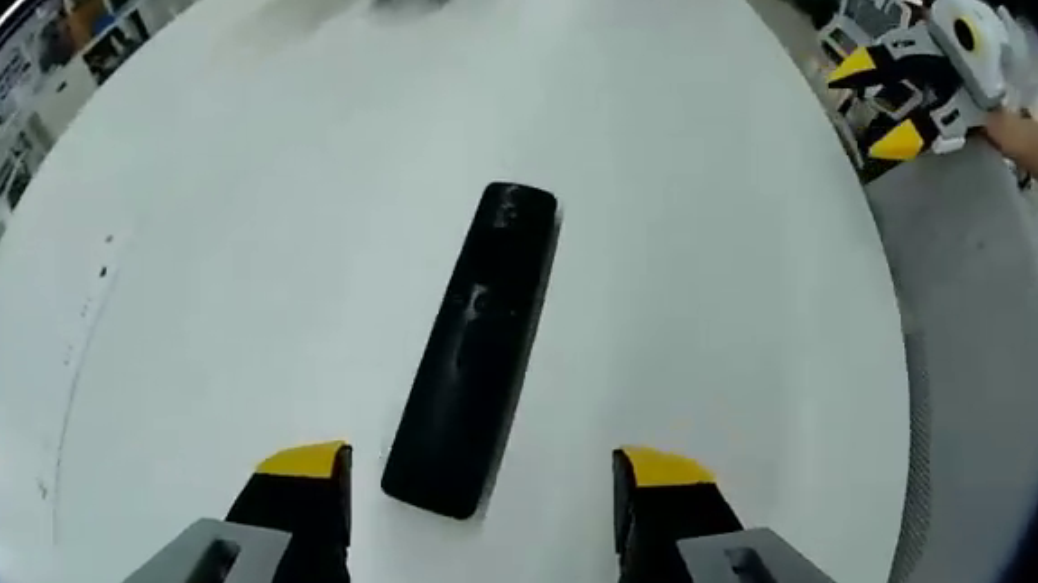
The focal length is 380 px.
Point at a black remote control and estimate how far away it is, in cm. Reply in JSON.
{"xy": [444, 448], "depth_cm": 13.3}
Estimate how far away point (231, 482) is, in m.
0.130
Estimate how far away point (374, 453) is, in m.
0.142
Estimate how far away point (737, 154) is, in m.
0.224
